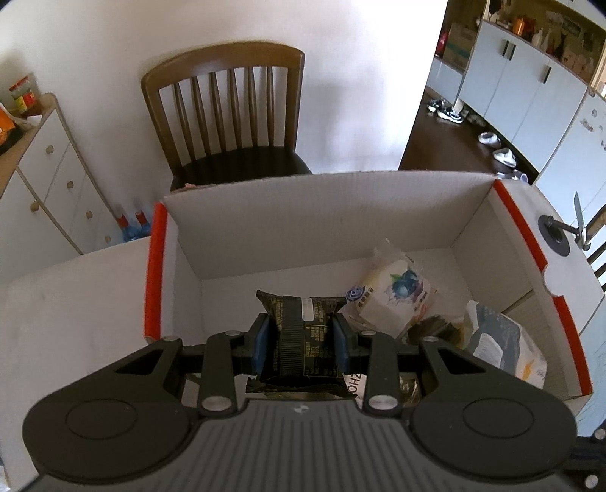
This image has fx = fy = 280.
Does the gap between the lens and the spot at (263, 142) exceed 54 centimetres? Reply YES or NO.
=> YES.
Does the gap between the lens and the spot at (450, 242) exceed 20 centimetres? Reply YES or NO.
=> YES.
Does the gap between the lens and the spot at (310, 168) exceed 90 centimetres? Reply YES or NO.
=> YES.
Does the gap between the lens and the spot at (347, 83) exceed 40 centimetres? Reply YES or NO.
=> YES.
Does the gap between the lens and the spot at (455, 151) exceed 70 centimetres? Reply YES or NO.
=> YES.
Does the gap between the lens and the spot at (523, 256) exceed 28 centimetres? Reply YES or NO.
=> NO.
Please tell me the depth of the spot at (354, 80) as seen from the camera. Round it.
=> 84 centimetres.
